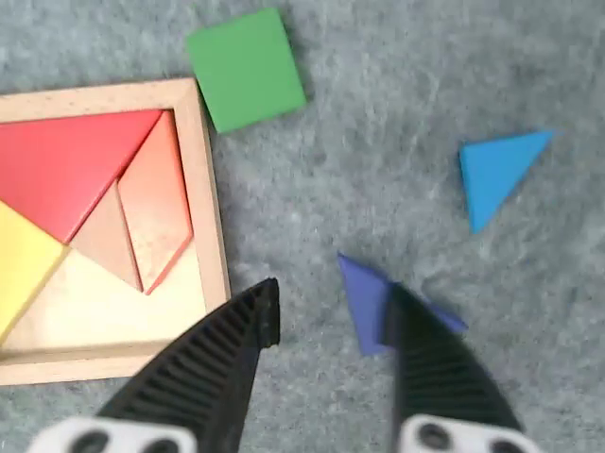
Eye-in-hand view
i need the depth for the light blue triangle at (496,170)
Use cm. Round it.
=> 17
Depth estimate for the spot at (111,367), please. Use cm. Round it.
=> 19
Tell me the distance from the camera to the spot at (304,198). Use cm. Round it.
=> 18
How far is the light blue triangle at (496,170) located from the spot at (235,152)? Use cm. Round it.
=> 10
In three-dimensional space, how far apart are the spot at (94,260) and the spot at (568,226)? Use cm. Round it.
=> 20
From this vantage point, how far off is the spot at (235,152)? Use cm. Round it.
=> 17
